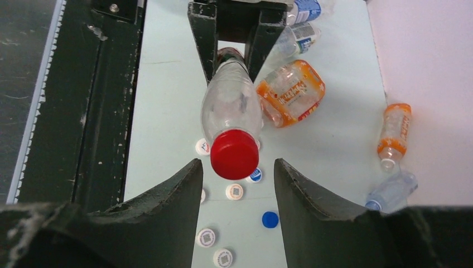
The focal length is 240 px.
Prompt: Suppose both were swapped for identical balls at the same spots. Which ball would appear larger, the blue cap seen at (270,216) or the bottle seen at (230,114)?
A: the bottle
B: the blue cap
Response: A

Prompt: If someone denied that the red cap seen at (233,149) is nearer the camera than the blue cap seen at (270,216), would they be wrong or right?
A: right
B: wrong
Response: B

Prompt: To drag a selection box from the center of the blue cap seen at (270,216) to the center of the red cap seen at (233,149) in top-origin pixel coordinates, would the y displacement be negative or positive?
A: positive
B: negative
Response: B

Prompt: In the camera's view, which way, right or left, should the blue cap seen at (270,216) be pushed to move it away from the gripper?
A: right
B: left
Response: A

